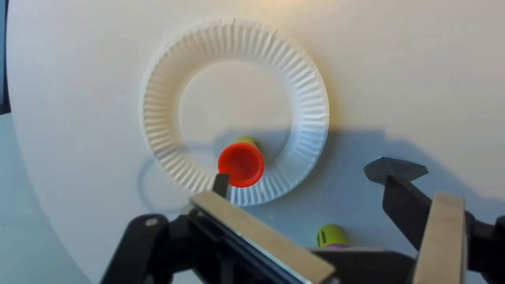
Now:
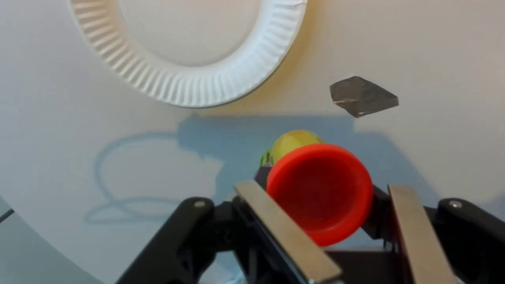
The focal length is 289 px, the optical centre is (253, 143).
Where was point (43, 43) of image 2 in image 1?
[131, 176]
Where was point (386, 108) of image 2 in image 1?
[417, 177]
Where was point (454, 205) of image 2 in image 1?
on the gripper
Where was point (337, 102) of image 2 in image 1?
[371, 179]
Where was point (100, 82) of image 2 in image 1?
[175, 196]
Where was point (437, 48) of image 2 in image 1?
[449, 123]
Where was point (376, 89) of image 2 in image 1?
[404, 164]
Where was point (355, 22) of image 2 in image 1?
[372, 118]
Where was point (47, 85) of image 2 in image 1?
[136, 205]
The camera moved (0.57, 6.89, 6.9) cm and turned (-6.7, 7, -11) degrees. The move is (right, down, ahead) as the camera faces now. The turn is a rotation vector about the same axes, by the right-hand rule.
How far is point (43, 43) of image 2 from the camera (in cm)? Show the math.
Match in image 1: (131, 176)
Lens distortion: small
Corrected for the turn = (131, 176) rotated by (6.7, -7, 11) degrees = (86, 114)
Parallax in y = 114 - 43 = 71 px
Pixels from centre = 114 - 143 = -29 px
Depth = (focal length * move down - pixels from centre * move ahead) / parallax = (289 * 6.89 - (-29) * 6.9) / 71 = (1991.21 - (-200.1)) / 71 = 2191.31 / 71 = 30.9 cm
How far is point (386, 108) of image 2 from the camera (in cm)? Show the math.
Match in image 1: (417, 177)
Lens distortion: small
Corrected for the turn = (417, 177) rotated by (6.7, -7, 11) degrees = (366, 168)
Parallax in y = 168 - 108 = 60 px
Pixels from centre = 168 - 143 = 25 px
Depth = (focal length * move down - pixels from centre * move ahead) / parallax = (289 * 6.89 - 25 * 6.9) / 60 = (1991.21 - 172.5) / 60 = 1818.71 / 60 = 30.3 cm
